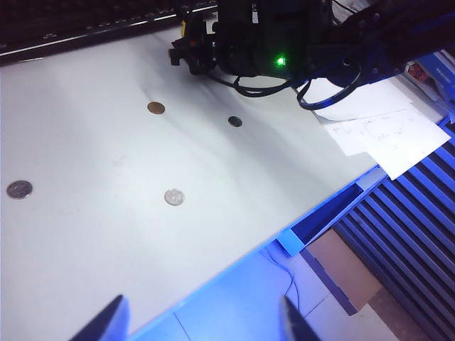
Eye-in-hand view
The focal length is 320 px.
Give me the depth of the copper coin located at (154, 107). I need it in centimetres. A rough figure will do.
Approximately 39 cm.

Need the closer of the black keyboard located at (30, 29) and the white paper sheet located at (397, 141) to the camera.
The black keyboard.

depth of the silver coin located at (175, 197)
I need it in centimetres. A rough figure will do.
Approximately 32 cm.

